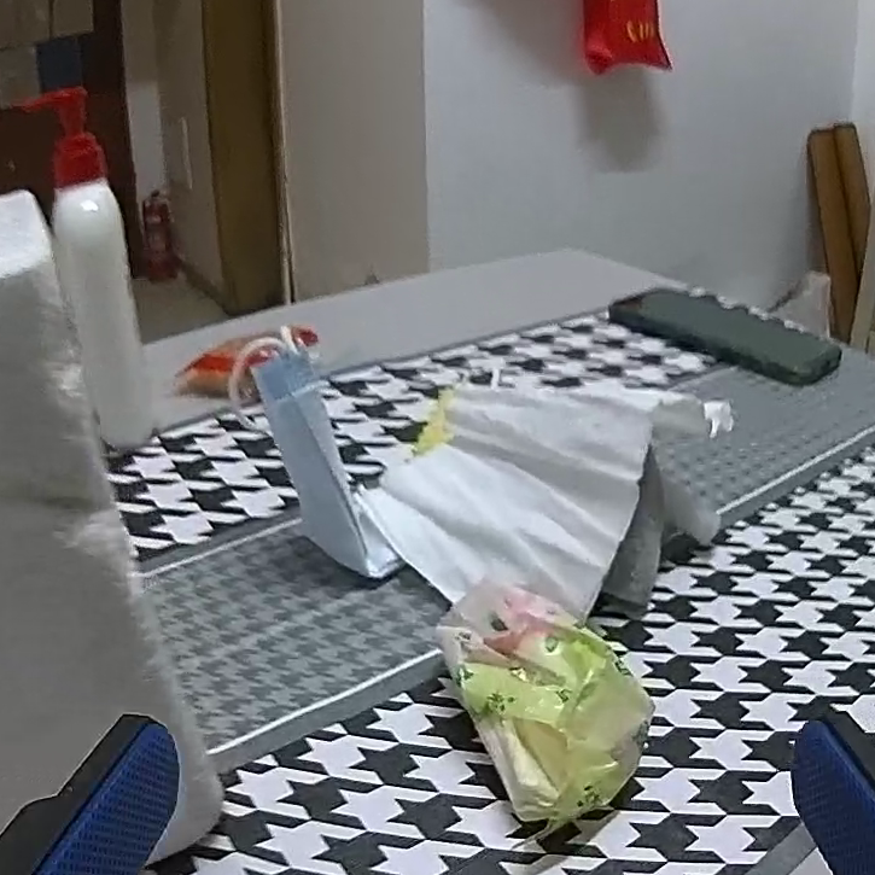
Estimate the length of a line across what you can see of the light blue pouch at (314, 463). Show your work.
Real size ~ 8.9 cm
Opposite edges: (268, 360), (365, 576)
Size in pixels = sqrt((365 - 268)**2 + (576 - 360)**2) = 237 px
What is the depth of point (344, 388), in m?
0.44
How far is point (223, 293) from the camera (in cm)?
285.4
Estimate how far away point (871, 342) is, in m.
1.37
